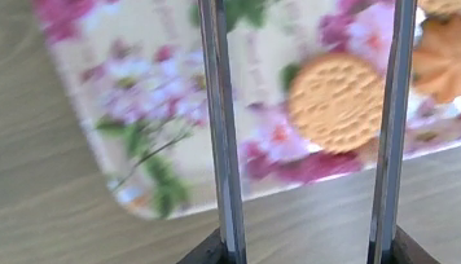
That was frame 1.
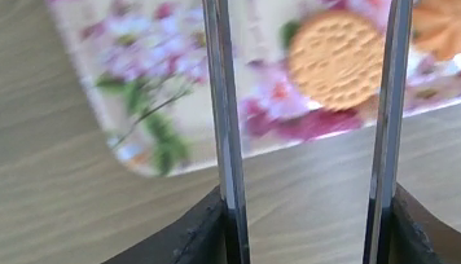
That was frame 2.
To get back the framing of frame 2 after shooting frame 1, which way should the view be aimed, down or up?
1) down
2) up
1) down

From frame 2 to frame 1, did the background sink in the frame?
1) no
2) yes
2) yes

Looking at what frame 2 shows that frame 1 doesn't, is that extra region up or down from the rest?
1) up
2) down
2) down

